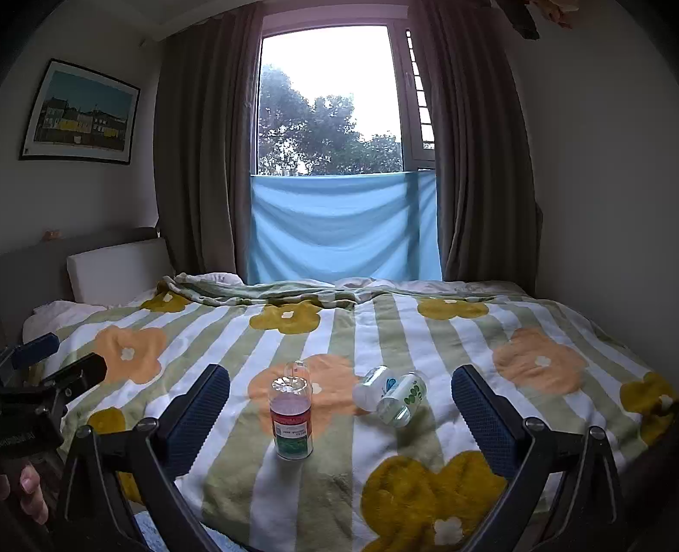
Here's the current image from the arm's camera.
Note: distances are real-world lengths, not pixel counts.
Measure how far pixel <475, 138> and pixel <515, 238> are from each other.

22.4 inches

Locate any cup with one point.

<291, 418>

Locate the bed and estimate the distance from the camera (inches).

<488, 342>, 23.8 inches

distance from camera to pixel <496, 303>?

31.5 inches

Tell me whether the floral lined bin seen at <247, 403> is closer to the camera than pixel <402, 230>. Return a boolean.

Can't see any floral lined bin

